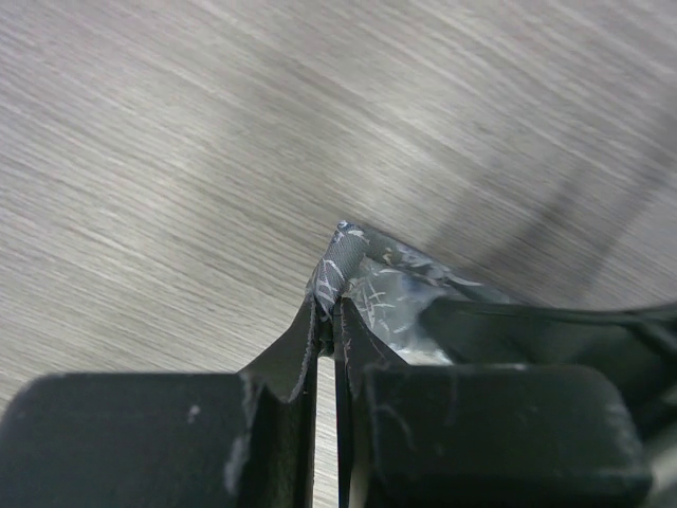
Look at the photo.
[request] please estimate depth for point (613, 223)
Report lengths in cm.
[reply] 20.6 centimeters
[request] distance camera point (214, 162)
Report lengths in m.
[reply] 0.187 meters
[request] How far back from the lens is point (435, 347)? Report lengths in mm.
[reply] 183 millimeters
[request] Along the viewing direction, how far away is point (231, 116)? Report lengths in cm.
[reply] 18.3 centimeters
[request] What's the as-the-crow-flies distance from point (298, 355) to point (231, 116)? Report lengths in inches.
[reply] 5.1 inches
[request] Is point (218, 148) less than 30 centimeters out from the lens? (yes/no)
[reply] yes
